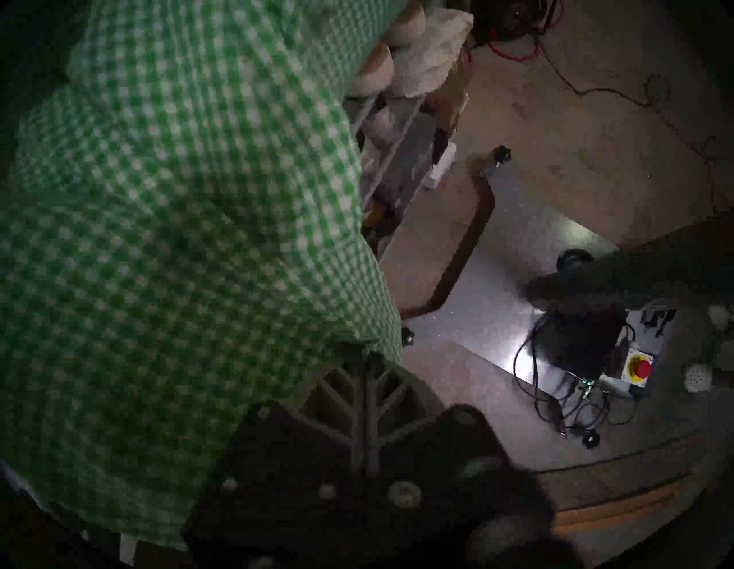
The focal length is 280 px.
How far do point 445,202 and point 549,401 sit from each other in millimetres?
772

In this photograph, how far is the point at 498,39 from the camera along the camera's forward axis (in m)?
1.030

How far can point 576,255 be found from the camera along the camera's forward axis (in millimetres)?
826

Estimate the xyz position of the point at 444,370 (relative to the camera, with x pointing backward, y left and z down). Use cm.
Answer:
(-95.5, -28.0, 30.5)

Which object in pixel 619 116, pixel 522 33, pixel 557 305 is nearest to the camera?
pixel 557 305

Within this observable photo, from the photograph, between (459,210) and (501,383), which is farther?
(459,210)

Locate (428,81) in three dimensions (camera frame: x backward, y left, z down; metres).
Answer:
(-0.471, -0.117, -0.370)

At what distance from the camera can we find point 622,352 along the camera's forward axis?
0.526 metres

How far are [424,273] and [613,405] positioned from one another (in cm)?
83.3

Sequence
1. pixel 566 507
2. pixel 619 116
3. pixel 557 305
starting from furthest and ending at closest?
pixel 619 116, pixel 566 507, pixel 557 305

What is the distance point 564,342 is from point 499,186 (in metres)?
0.541

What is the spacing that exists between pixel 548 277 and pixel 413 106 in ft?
1.921

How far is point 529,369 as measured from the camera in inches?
32.41

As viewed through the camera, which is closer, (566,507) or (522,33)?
(566,507)

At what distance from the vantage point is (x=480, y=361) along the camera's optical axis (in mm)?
937

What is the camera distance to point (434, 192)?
102.3 centimetres

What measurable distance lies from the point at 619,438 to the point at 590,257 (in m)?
0.685

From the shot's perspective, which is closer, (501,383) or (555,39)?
(501,383)

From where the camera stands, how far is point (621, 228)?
0.885 meters

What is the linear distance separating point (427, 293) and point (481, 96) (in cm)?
82.9

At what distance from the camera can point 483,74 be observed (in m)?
1.038

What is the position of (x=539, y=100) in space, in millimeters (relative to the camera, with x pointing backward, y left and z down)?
(-983, -708, -740)

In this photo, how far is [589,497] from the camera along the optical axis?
0.746 metres
